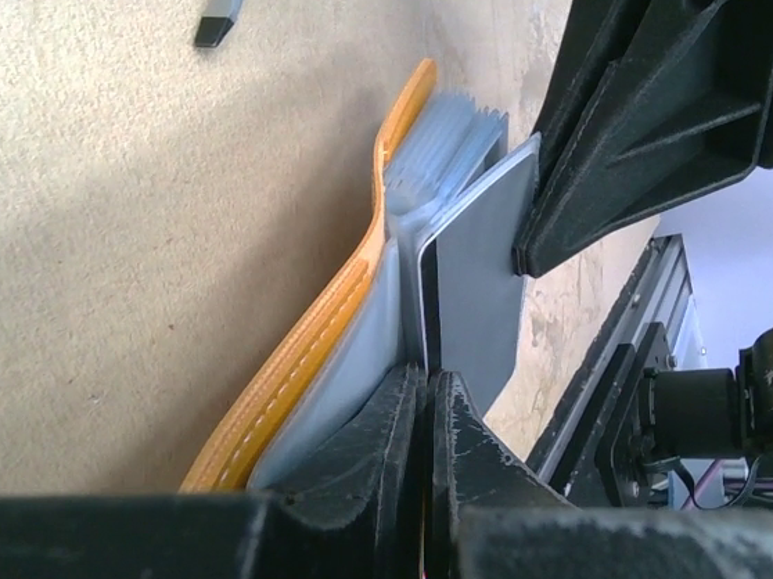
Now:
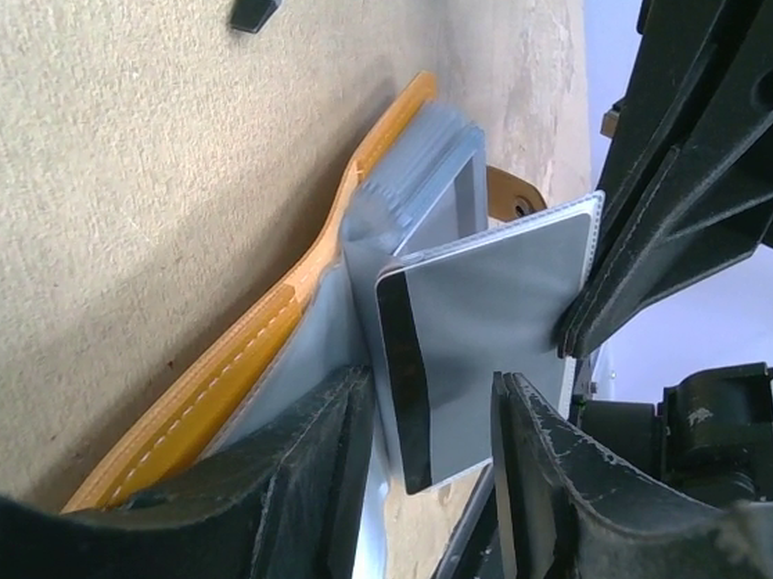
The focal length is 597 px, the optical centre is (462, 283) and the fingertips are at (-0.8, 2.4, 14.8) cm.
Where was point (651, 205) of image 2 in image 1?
[591, 122]
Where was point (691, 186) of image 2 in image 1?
[626, 98]
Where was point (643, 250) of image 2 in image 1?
[582, 166]
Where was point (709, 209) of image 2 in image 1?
[673, 128]
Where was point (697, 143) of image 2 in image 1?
[632, 56]
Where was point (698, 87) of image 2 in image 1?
out of view
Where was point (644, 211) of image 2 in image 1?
[584, 128]
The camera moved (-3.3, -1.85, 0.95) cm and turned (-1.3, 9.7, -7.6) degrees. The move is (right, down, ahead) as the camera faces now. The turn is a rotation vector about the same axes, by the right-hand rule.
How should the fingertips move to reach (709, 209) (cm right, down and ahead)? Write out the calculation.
Same point in image 1: (673, 128)
Lens distortion: small
With the camera's turn undone = (673, 128) rotated by (1.3, -9.7, 7.6) degrees = (584, 143)
Parallax in x = 584 − 709 = -125 px
Pixels from centre = 584 − 462 = 122 px
Depth = (focal length × move right − pixels from centre × move ahead) / parallax = (597 × (-3.3) − 122 × 0.95) / (-125) = (-1970.1 − 115.9) / (-125) = -2086 / (-125) = 16.7 cm
Right of the camera = (x − centre x) × depth / focal length = (709 − 462) × 16.7 / 597 = 6.9 cm
Down from the camera = (y − centre y) × depth / focal length = (209 − 283) × 16.7 / 597 = -2.1 cm
From the fingertips = (right, down, depth) − fingertips = (6.9, -2.1, 16.7) − (-0.8, 2.4, 14.8) = (7.7, -4.5, 1.9) cm
Between the fingers? no
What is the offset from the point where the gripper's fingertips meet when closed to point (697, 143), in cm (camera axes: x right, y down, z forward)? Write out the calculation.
Same point in image 1: (632, 56)
Lens distortion: small
With the camera's turn undone = (632, 56) rotated by (1.3, -9.7, 7.6) degrees = (556, 66)
Parallax in x = 556 − 697 = -141 px
Pixels from centre = 556 − 462 = 94 px
Depth = (focal length × move right − pixels from centre × move ahead) / parallax = (597 × (-3.3) − 94 × 0.95) / (-141) = (-1970.1 − 89.3) / (-141) = -2059.4 / (-141) = 14.6 cm
Right of the camera = (x − centre x) × depth / focal length = (697 − 462) × 14.6 / 597 = 5.7 cm
Down from the camera = (y − centre y) × depth / focal length = (143 − 283) × 14.6 / 597 = -3.4 cm
From the fingertips = (right, down, depth) − fingertips = (5.7, -3.4, 14.6) − (-0.8, 2.4, 14.8) = (6.5, -5.8, -0.2) cm
Between the fingers? no
